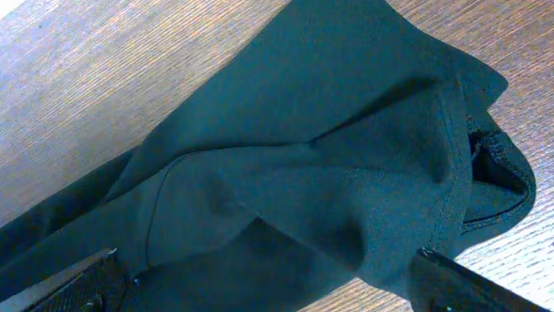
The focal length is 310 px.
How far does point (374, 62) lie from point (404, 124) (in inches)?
1.65

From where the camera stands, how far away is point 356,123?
0.169 meters

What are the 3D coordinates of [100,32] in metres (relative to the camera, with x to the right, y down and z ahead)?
(-0.142, -0.099, 0.237)

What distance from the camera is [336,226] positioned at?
157mm

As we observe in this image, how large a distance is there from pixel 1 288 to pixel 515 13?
13.69 inches

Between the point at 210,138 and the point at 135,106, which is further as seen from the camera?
the point at 135,106

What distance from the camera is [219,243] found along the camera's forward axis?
171 millimetres

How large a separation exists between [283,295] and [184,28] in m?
0.189

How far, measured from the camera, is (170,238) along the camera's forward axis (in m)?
0.175

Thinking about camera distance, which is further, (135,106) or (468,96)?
(135,106)

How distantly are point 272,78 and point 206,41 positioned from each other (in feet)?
0.201

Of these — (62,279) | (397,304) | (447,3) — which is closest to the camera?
(62,279)

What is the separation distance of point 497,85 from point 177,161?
7.07 inches

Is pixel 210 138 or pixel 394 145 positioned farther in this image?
pixel 210 138

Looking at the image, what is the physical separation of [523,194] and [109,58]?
0.900 ft

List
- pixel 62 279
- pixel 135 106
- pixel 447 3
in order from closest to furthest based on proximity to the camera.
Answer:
pixel 62 279
pixel 447 3
pixel 135 106

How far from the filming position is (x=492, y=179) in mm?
149

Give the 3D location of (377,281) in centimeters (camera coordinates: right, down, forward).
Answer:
(4.8, 6.0, 14.8)

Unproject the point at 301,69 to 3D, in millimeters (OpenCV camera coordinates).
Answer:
(15, -53, 186)

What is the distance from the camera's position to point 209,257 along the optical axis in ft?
0.563

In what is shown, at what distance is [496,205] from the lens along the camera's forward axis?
14.6cm

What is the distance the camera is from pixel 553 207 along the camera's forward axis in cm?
14.5

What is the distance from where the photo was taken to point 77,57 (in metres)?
0.237
